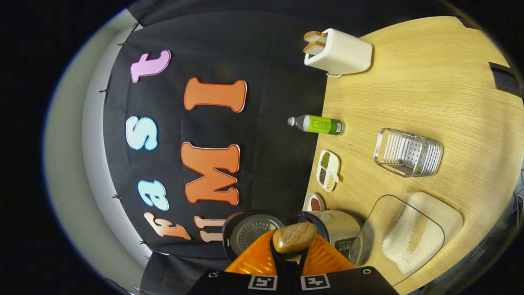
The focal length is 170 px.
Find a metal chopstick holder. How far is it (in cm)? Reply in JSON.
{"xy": [409, 152], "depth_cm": 26.4}
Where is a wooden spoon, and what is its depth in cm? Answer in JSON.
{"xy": [294, 236], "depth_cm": 11.2}
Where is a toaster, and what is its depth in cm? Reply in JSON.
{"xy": [339, 53], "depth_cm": 35.7}
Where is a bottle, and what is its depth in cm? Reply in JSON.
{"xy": [317, 123], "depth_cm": 55.2}
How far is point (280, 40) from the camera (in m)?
0.646
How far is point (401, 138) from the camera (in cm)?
26.8
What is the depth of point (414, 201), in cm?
25.3
